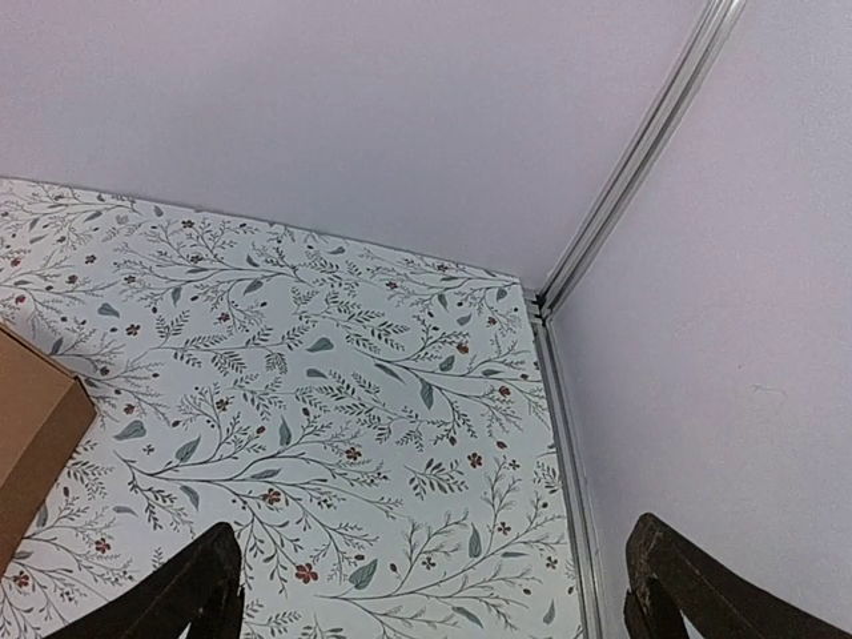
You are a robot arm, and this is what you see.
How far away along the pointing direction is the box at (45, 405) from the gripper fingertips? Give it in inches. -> 6.5 in.
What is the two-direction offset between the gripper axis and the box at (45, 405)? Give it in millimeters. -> 321 mm to the left, 99 mm down.
